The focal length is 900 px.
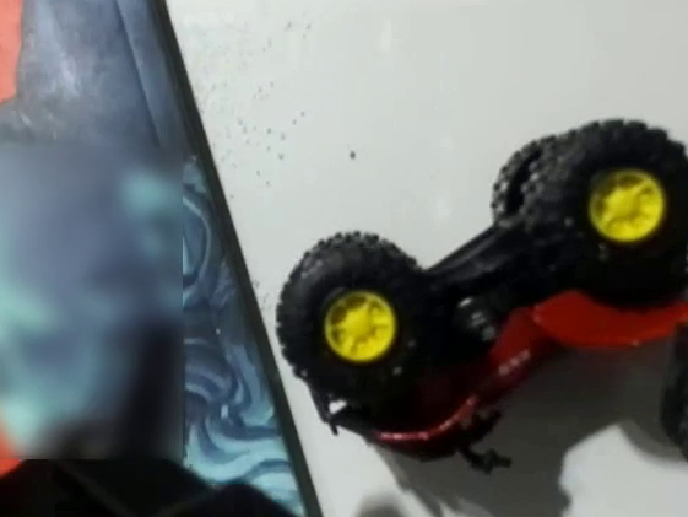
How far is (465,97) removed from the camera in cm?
22.5

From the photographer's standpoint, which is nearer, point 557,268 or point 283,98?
point 557,268

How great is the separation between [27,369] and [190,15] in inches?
3.95

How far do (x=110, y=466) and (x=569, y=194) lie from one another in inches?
3.49

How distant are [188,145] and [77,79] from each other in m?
0.034

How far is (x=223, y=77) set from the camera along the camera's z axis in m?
0.230

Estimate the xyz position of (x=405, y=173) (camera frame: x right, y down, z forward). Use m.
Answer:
(0.015, -0.021, 0.223)

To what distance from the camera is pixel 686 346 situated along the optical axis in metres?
0.159

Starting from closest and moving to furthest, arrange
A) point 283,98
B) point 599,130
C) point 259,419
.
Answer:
1. point 599,130
2. point 259,419
3. point 283,98

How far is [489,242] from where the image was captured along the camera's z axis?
0.168 metres

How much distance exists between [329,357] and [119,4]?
0.118 m

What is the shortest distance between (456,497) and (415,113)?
9.2 cm

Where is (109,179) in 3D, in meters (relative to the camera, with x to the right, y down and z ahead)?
(-0.058, -0.019, 0.218)

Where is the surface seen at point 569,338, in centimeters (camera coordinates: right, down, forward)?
(4.0, 1.4, 16.6)

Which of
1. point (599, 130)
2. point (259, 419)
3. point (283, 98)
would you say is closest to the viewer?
point (599, 130)

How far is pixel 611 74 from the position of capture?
224 mm

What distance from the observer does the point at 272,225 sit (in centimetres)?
22.3

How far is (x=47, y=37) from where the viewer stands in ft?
0.735

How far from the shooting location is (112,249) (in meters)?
0.215

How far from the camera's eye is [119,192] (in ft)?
0.712

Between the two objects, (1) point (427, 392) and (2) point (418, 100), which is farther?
(2) point (418, 100)

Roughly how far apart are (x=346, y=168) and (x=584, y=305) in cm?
7.9
